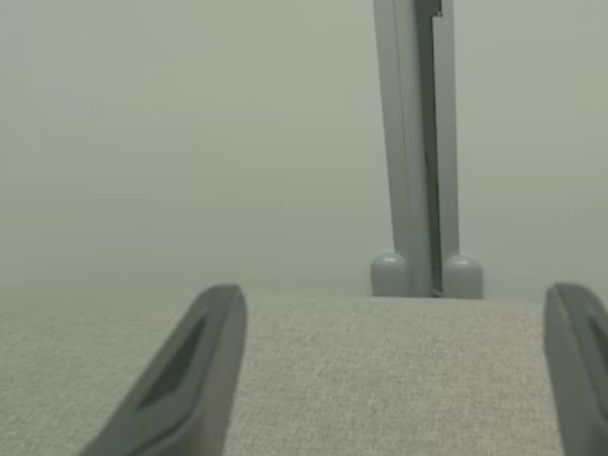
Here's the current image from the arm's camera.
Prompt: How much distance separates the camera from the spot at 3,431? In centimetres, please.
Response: 31.9 cm or so.

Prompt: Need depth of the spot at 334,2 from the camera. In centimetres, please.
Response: 64.7 cm.

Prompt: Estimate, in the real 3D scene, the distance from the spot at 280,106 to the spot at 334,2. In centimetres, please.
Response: I'd say 10.9 cm.

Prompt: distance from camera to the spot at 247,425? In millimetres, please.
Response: Roughly 301 mm from the viewpoint.

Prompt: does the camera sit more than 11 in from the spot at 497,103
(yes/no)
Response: yes

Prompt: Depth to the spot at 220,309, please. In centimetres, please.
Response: It's about 10.0 cm away.

